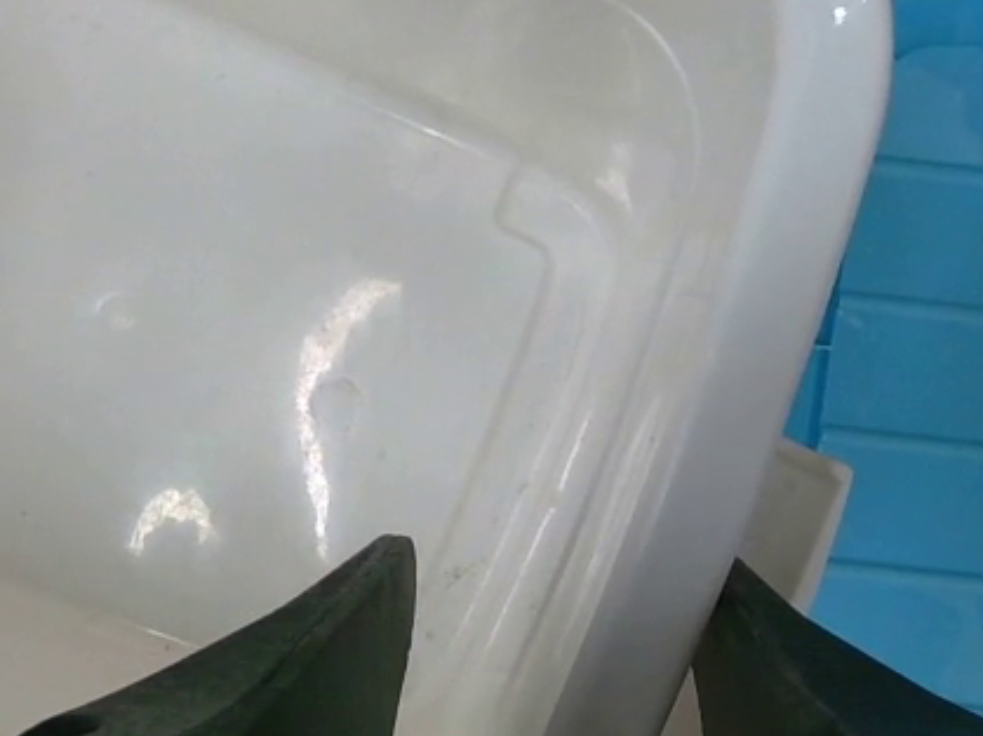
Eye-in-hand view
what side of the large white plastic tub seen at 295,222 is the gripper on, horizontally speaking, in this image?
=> right
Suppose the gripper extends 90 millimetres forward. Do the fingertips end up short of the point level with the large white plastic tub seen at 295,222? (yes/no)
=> yes
